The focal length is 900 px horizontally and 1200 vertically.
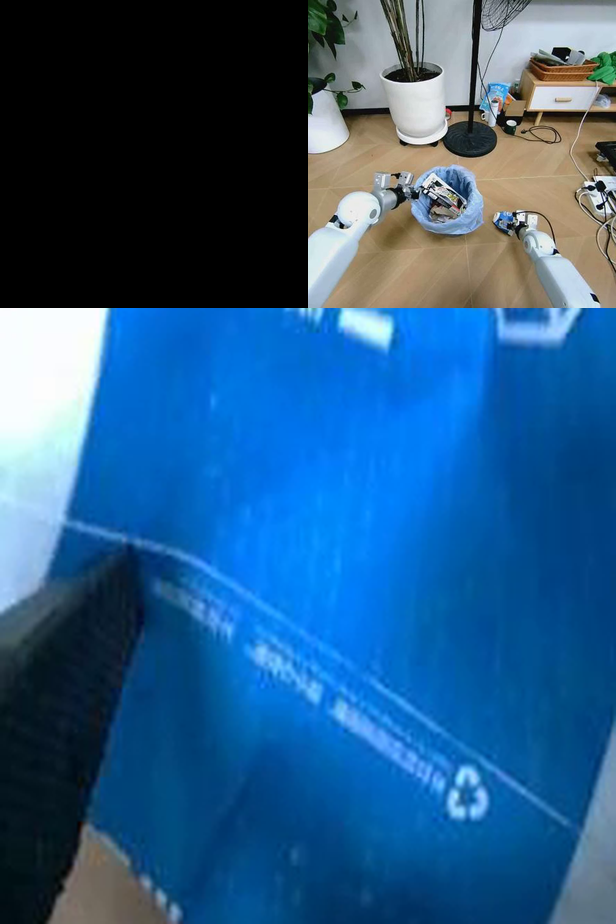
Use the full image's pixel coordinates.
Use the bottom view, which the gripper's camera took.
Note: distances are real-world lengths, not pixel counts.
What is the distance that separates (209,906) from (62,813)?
0.108 feet

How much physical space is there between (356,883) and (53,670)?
0.051m

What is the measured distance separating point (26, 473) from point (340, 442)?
0.146 ft

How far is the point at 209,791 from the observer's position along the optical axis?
5.19 inches

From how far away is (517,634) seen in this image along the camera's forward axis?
129 mm

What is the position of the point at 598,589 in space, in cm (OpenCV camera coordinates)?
(4.3, -0.3, 12.6)

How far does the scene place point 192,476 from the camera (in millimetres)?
132

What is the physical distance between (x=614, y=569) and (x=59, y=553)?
0.260 feet

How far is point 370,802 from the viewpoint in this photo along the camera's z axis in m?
0.132

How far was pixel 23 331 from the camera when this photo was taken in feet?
0.438

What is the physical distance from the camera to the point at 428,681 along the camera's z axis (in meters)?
0.131

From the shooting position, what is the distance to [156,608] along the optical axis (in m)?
0.130

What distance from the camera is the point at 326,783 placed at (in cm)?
13.1

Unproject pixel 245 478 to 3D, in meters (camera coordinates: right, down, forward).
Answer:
(-0.009, -0.015, 0.133)

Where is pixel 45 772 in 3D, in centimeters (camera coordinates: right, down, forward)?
(-2.8, 1.3, 10.4)

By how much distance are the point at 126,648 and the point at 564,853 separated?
66 millimetres

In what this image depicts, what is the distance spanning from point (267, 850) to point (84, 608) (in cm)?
3.9

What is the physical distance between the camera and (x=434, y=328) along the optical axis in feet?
0.424
